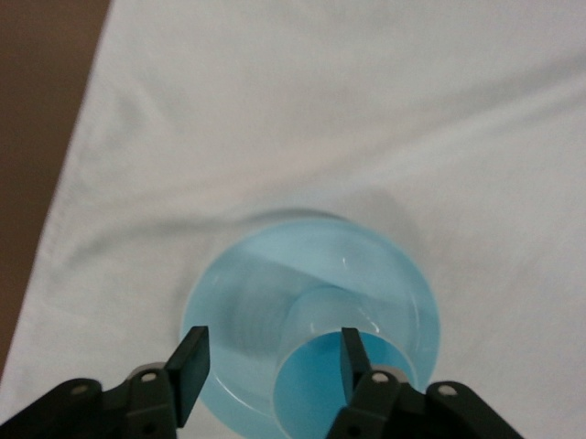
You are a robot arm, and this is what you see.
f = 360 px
### From the jaws, how far left or right is the white cloth at (430,118)? Give it in cm.
9.9 centimetres right

### Would the gripper still be short of the white cloth at (430,118) after advancing 5 centimetres in the direction it points? True or false?
true

### Need the vertical delta between the gripper's pointing axis and the white cloth at (430,118) in tool coordinates. Give it in cm.
12.5 centimetres up

